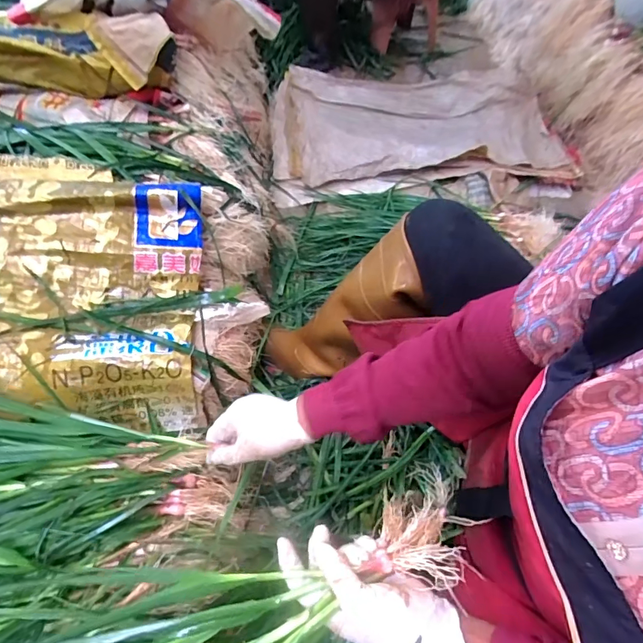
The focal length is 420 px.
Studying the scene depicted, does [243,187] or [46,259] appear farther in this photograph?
[243,187]

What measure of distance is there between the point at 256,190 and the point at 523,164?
0.811 m

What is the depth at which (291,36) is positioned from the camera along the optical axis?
4.912ft

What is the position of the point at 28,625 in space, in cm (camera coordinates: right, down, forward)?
(-30.2, 31.5, 43.1)

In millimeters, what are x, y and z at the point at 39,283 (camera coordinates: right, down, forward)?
(-399, -54, 599)

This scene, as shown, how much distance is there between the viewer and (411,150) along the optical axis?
1197 millimetres

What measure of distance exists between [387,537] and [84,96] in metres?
0.939

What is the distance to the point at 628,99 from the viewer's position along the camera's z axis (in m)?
1.097

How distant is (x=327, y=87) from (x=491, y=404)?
1354mm

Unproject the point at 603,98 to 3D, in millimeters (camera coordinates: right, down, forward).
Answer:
(766, -605, 1165)

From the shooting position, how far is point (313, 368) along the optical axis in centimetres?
74.9

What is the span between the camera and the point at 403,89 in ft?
5.054

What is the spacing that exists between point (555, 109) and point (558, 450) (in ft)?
4.822

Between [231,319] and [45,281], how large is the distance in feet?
0.865

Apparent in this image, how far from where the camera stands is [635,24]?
1.186m

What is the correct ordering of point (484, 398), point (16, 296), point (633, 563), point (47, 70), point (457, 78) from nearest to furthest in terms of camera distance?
point (633, 563) → point (484, 398) → point (16, 296) → point (47, 70) → point (457, 78)

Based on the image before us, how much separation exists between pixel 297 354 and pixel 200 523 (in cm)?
32.9

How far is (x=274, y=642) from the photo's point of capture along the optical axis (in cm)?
33.8

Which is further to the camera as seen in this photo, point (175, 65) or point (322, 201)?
point (322, 201)

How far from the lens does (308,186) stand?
1185 millimetres

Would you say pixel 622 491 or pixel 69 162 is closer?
pixel 622 491

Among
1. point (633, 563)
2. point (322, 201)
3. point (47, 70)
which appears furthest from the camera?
point (322, 201)

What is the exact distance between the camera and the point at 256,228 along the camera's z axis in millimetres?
760
